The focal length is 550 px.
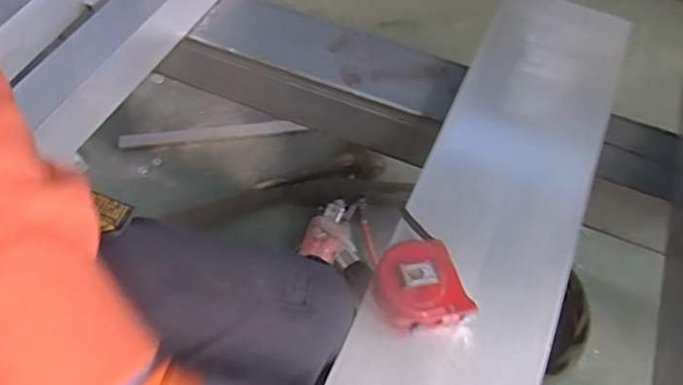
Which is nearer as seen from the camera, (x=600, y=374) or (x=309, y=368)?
(x=309, y=368)

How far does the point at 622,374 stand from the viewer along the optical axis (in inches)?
40.82

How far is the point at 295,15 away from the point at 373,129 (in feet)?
0.576

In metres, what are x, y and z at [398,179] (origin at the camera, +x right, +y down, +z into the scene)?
(0.122, -0.027, 1.161)

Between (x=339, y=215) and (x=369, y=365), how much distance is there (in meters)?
0.701

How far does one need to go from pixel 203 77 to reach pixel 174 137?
539 millimetres

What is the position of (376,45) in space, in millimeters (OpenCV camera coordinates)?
(44, -185, 689)

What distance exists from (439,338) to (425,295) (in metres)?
0.044

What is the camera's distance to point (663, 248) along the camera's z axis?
63.6cm

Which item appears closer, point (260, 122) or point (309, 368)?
point (309, 368)

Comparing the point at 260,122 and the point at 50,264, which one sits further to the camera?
the point at 260,122

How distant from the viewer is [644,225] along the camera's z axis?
0.630 m

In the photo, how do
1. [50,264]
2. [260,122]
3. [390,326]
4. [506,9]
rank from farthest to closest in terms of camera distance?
[260,122] → [506,9] → [390,326] → [50,264]

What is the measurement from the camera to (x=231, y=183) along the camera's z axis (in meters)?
1.174

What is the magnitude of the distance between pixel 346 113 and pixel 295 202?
502 millimetres

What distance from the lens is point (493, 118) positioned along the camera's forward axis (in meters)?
0.590

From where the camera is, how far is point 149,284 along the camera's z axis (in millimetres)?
352

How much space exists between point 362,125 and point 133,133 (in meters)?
0.770

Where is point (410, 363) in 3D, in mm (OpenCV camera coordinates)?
(54, 134, 428)

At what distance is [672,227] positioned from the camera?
0.605 m

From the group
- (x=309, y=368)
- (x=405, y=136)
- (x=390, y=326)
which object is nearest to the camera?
(x=309, y=368)

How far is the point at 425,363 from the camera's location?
43.0cm

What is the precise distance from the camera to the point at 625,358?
41.03 inches
